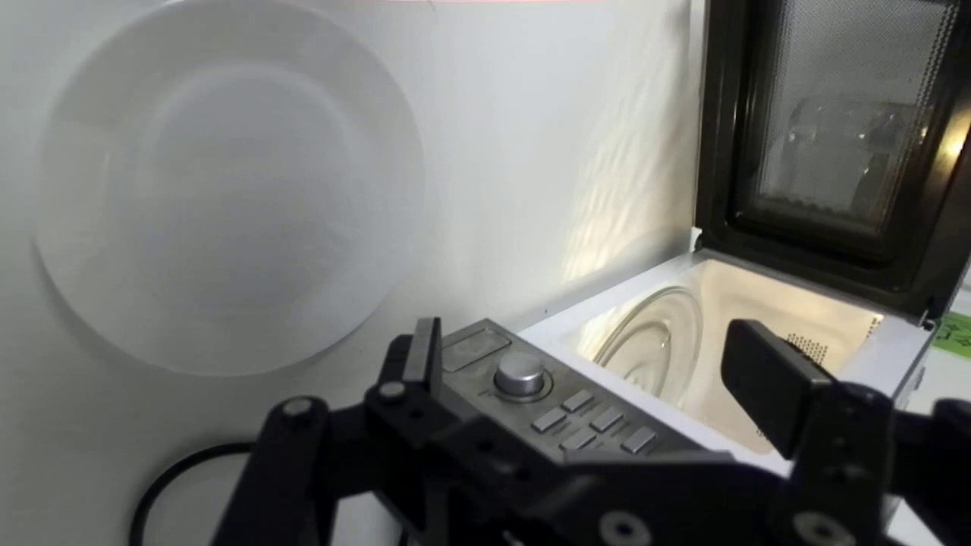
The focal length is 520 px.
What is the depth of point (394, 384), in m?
0.114
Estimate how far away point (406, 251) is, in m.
0.350
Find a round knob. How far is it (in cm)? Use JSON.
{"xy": [520, 374], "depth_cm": 33.1}
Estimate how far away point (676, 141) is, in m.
0.543
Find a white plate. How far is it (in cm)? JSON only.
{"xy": [228, 190], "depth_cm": 26.1}
